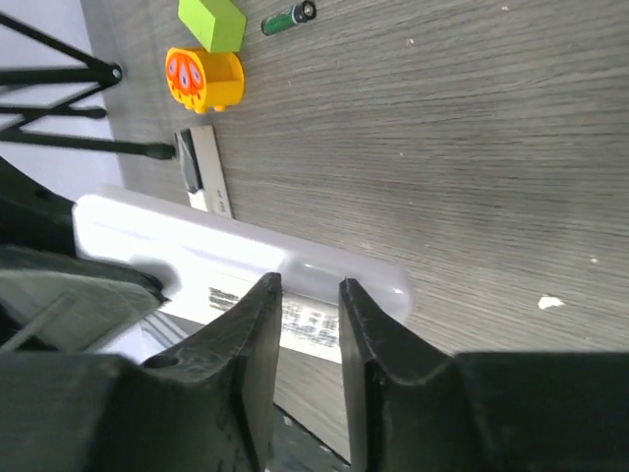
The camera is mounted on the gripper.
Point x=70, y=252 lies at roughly 19 centimeters from the camera.
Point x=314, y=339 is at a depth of 16 centimeters.
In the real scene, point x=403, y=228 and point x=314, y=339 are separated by 10 centimeters, point to point.
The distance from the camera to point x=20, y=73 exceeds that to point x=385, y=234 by 18 centimeters.
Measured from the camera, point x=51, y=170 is 61 centimeters away.
